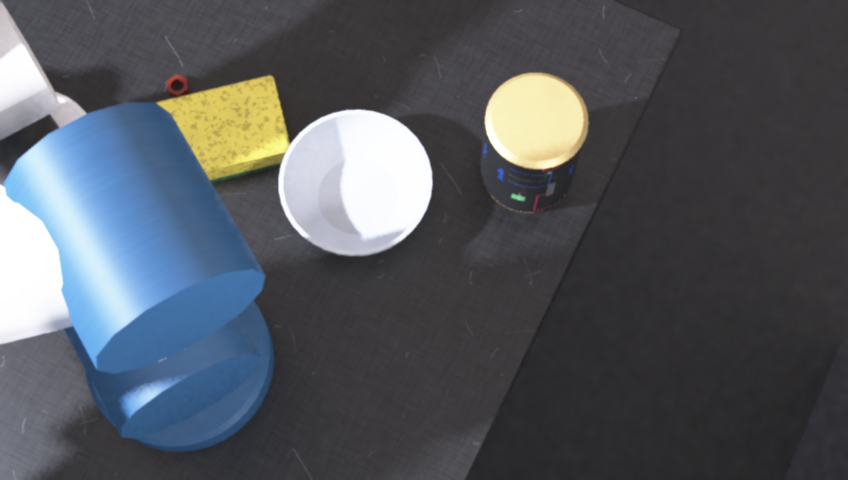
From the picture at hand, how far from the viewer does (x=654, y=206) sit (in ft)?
5.584

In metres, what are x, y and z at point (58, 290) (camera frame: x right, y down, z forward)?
(-0.197, 0.027, 0.731)

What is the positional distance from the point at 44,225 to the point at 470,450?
1.333 feet

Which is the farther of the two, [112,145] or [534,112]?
[534,112]

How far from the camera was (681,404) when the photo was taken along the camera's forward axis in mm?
1630

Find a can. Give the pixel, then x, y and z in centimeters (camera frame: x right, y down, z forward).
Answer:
[532,141], at (7.7, -7.0, 96.6)

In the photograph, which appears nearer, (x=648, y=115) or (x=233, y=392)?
(x=233, y=392)

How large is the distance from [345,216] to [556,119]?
0.193 m

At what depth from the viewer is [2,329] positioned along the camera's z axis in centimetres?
74.4

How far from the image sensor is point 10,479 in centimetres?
100.8

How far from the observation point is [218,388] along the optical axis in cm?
92.0

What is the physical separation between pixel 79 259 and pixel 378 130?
0.388 metres

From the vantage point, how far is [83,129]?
0.728 meters

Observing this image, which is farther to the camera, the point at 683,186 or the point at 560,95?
the point at 683,186

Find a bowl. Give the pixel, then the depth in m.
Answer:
[355, 182], 1.070 m

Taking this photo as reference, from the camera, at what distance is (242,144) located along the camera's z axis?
3.448ft

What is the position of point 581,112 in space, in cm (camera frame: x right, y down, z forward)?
(11.3, -9.1, 97.2)

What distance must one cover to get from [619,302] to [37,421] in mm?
839

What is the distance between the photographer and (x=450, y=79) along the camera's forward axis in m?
1.099
